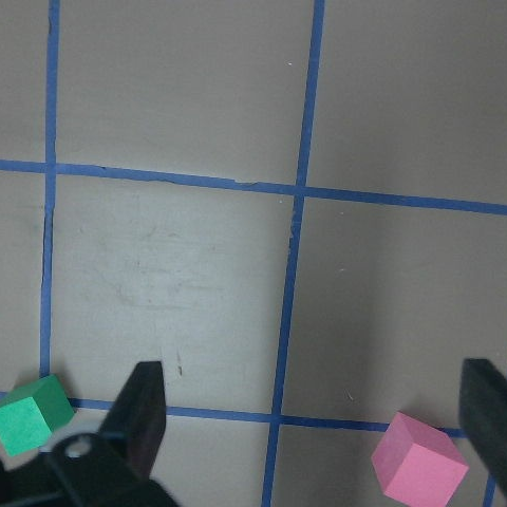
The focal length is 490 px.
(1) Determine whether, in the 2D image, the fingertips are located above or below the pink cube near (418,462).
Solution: above
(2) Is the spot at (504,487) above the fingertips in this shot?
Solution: no
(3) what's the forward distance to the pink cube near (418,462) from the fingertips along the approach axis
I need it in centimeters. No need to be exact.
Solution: 27
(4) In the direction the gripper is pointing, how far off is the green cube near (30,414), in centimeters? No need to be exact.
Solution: 26
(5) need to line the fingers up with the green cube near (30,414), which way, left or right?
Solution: left
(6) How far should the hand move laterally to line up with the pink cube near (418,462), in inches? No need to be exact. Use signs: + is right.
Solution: 5
